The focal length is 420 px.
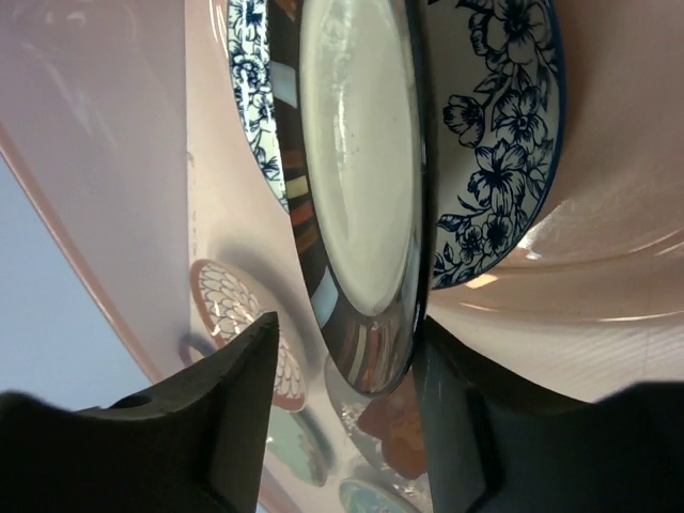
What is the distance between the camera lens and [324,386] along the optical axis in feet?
1.59

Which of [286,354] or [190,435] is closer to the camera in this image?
[190,435]

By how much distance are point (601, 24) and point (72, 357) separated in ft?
2.22

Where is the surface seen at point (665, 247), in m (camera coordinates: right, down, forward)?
(0.137, -0.005, 0.178)

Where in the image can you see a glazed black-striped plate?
(358, 160)

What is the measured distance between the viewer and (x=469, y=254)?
8.99 inches

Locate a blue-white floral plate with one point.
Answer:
(497,150)

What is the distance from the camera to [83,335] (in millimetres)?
559

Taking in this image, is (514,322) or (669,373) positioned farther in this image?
(514,322)

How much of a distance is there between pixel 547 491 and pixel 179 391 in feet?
0.22

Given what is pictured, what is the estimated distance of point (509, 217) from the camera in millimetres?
204

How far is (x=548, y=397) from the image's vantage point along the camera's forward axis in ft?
0.25

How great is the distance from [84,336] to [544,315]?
1.873 ft

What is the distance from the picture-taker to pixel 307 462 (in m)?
0.64

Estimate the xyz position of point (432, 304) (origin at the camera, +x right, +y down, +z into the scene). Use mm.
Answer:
(60, 31, 295)

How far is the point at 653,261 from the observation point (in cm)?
18.4

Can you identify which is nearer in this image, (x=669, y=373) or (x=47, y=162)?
(x=669, y=373)

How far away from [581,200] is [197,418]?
186mm

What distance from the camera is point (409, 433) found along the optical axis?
0.23 m
